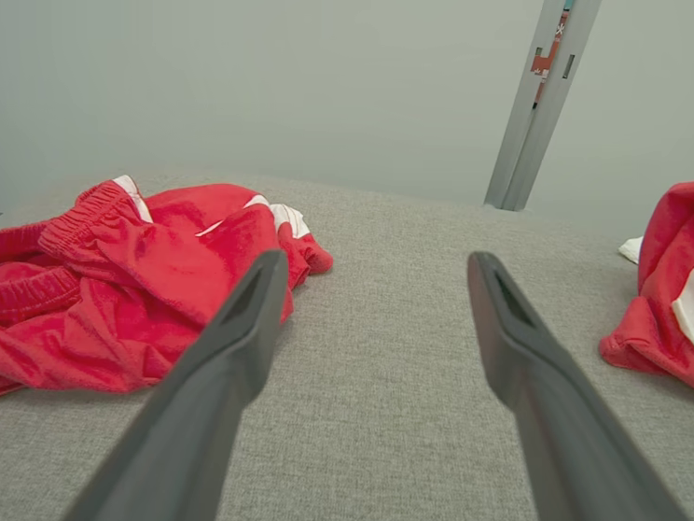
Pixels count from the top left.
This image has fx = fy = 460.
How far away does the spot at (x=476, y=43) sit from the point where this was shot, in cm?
64.2 centimeters
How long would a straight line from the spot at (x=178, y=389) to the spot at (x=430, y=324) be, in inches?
9.3 inches
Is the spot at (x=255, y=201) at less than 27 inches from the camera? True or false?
True
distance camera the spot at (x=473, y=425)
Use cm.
23.3 centimeters
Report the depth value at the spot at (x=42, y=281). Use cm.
23.7 centimeters
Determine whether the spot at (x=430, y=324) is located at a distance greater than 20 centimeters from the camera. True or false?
True
